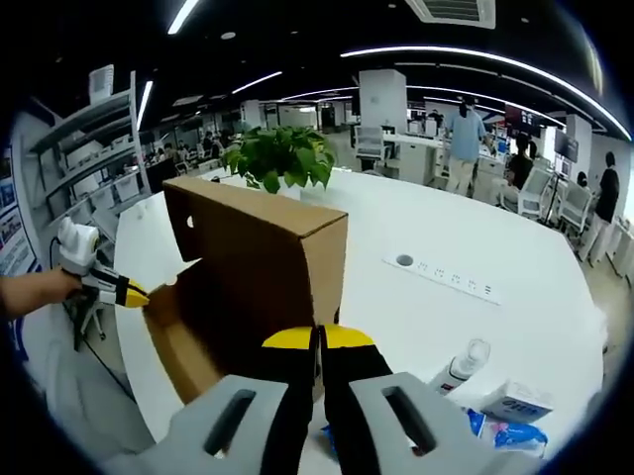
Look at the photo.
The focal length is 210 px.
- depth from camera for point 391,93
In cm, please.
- Around 428.1 cm.
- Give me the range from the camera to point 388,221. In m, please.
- Looks like 0.605 m.
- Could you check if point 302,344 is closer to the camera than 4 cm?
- nope
